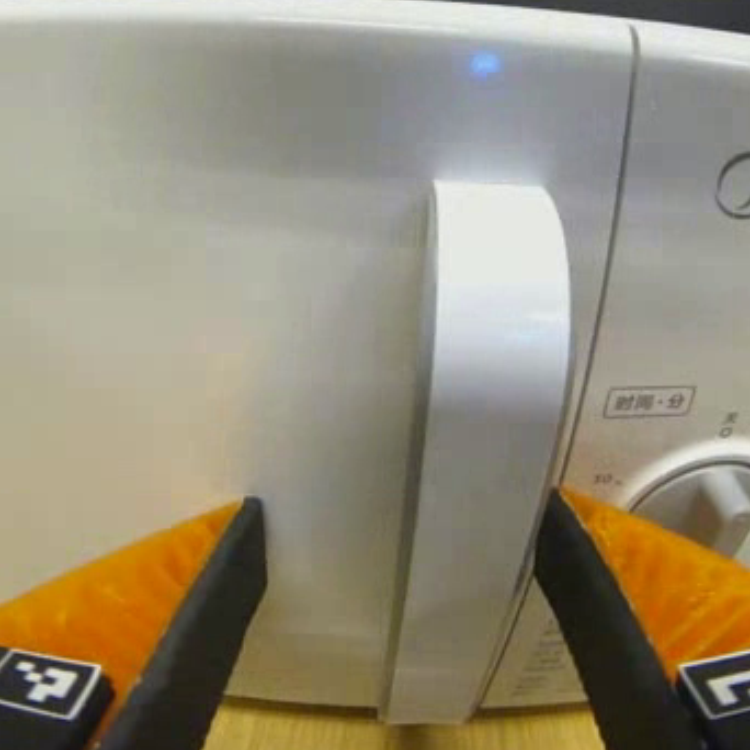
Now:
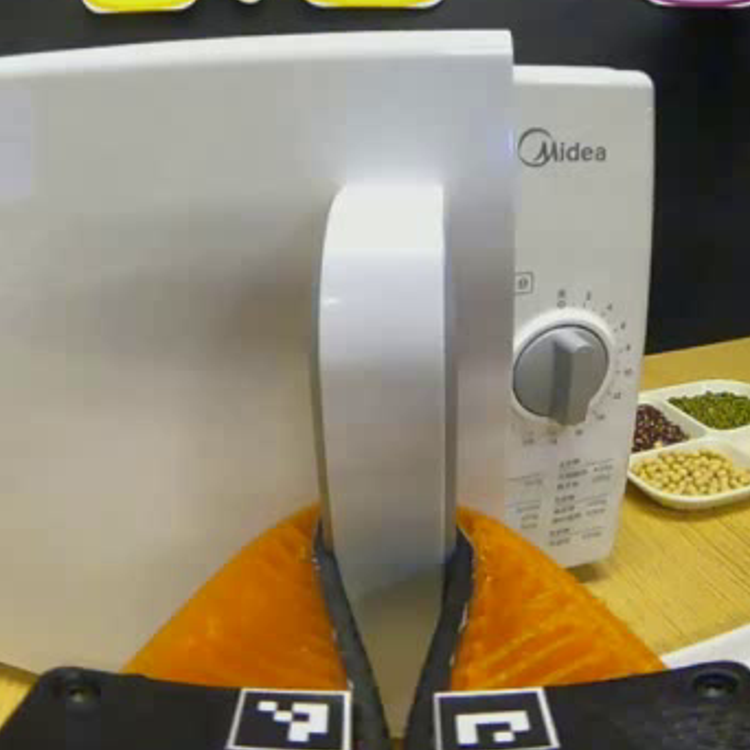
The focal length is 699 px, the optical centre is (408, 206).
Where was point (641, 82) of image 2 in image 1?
out of view
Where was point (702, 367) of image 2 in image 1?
out of view
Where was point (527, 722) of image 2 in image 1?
on the gripper
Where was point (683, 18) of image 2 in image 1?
out of view
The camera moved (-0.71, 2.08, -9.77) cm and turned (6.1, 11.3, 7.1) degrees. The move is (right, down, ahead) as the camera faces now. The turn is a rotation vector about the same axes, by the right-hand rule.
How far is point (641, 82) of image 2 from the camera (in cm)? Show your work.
In image 1: out of view, so can't triangulate
Estimated depth ≈ 22.4 cm
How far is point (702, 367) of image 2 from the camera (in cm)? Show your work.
In image 1: out of view, so can't triangulate
Estimated depth ≈ 54.6 cm
